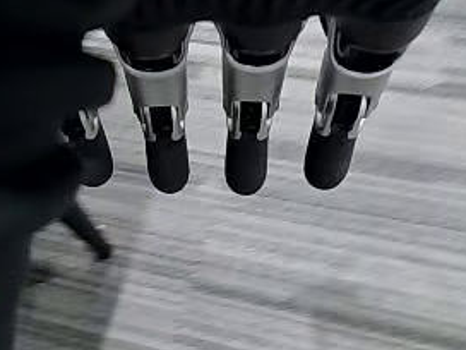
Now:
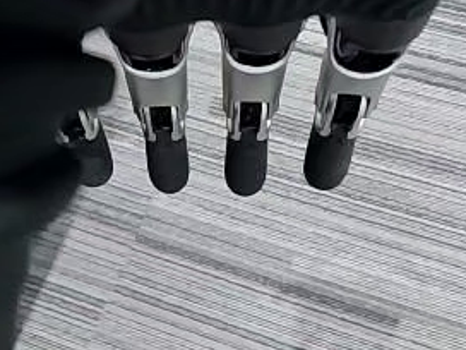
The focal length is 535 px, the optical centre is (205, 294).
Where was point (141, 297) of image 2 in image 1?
[205, 345]
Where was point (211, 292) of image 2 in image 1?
[278, 333]
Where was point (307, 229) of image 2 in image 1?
[368, 258]
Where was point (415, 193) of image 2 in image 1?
out of view
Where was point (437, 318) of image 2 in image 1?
out of view
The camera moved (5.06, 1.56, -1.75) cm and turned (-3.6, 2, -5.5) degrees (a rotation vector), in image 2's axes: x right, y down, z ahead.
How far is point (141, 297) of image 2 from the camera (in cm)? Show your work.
Match in image 1: (205, 345)
Lens distortion: small
Corrected for the turn = (205, 345) rotated by (3.6, -2, 5.5) degrees = (183, 310)
Disparity in x = 183 - 141 = 42 px
Pixels from centre = 183 - 205 = -22 px
Depth = (focal length * move right - pixels from centre * move ahead) / disparity = (535 * 5.06 - (-22) * (-1.75)) / 42 = (2707.1 - 38.5) / 42 = 2668.6 / 42 = 63.5 cm
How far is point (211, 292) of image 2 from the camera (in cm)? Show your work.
Match in image 1: (278, 333)
Lens distortion: small
Corrected for the turn = (278, 333) rotated by (3.6, -2, 5.5) degrees = (256, 305)
Disparity in x = 256 - 211 = 45 px
Pixels from centre = 256 - 205 = 51 px
Depth = (focal length * move right - pixels from centre * move ahead) / disparity = (535 * 5.06 - 51 * (-1.75)) / 45 = (2707.1 - (-89.25)) / 45 = 2796.35 / 45 = 62.1 cm
